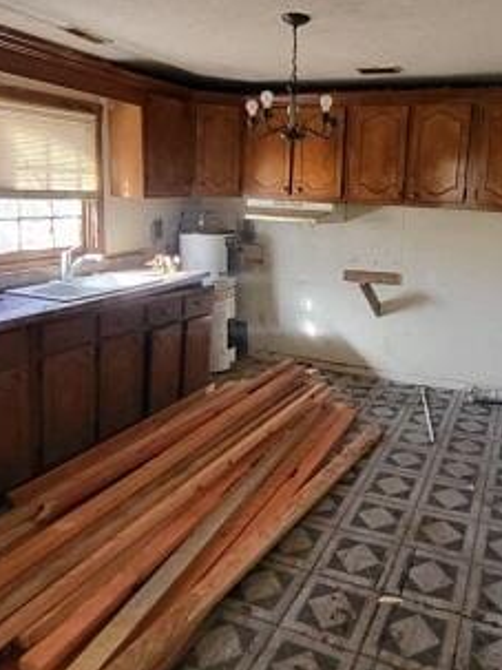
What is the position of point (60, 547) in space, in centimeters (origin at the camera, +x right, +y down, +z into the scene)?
(-72, 81, 241)

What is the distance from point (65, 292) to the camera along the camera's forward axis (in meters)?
3.31

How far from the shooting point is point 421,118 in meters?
3.37

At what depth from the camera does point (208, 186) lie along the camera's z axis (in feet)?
13.6

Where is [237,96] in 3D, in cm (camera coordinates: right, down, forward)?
(-8, -185, 396)

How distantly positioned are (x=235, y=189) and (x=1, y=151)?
1600mm

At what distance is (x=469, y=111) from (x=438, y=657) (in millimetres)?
3002

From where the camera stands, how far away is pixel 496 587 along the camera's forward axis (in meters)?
2.15

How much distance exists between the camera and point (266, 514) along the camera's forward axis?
262 cm

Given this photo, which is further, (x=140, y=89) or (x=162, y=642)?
(x=140, y=89)

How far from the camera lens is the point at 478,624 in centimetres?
200

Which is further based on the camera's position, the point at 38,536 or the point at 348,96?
the point at 348,96

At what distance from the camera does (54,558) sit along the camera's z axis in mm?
2359

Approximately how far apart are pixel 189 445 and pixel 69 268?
1.45m

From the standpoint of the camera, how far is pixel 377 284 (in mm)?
4179

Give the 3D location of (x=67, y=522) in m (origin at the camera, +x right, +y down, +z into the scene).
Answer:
(-0.72, 0.74, 2.48)

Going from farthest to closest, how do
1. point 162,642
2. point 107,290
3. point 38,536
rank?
point 107,290 > point 38,536 > point 162,642

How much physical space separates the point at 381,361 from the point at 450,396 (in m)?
0.65

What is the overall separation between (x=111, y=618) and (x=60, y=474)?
1.04m

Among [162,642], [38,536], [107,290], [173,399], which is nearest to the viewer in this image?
[162,642]

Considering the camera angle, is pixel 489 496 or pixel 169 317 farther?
pixel 169 317

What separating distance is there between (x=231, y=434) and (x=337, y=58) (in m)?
2.29

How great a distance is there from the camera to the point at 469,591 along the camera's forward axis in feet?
7.04
